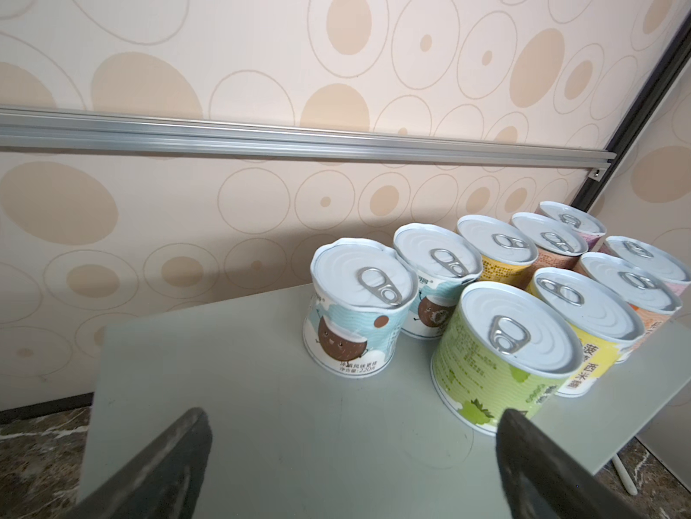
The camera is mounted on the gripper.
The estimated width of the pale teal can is 61 millimetres.
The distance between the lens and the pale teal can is 173 millimetres.
